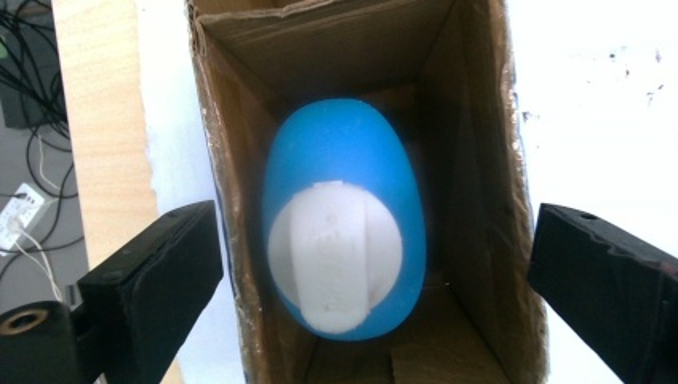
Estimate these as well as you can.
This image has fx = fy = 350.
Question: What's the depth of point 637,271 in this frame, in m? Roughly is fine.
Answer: 0.06 meters

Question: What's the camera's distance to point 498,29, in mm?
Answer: 107 millimeters

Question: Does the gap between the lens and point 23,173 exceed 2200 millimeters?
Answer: no

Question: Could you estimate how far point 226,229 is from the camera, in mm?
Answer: 117 millimeters

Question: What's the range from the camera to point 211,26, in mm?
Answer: 113 millimeters

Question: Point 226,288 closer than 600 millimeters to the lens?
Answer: yes

